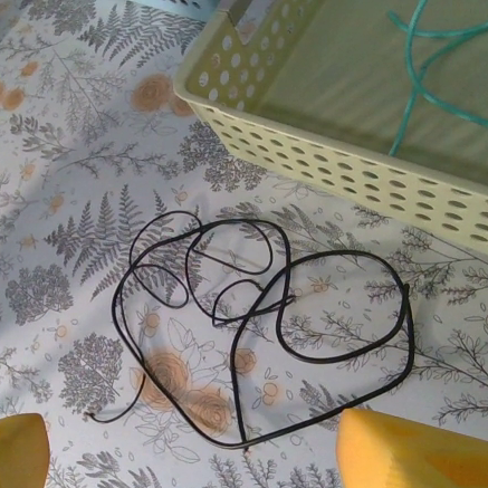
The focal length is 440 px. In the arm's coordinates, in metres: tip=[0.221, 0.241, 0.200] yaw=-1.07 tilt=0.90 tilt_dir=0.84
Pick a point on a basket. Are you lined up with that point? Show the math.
Basket: pixel (304, 101)
Going straight down, the gripper lands at: (316, 440)
Gap right in the image ~ 0.024 m, ignoring height (the point only appears left of the landing spot because of the viewpoint)
Gap up in the image ~ 0.234 m
Image right, in the arm's axes = (cos(yaw), sin(yaw)) = (cos(-1.07), sin(-1.07)) = (0.480, -0.877)
Image up, in the arm's axes = (-sin(yaw), cos(yaw)) = (0.877, 0.480)
Move = gap right * image right + gap up * image up = 0.024 * (0.480, -0.877) + 0.234 * (0.877, 0.480) = (0.217, 0.091) m
Goal = tip + move = (0.221, 0.241) + (0.217, 0.091) = (0.438, 0.332) m
Distance to move = sqrt(0.217**2 + 0.091**2) = 0.235 m
Lined up (within 0.02 m)? 0.235 >= 0.02, so no
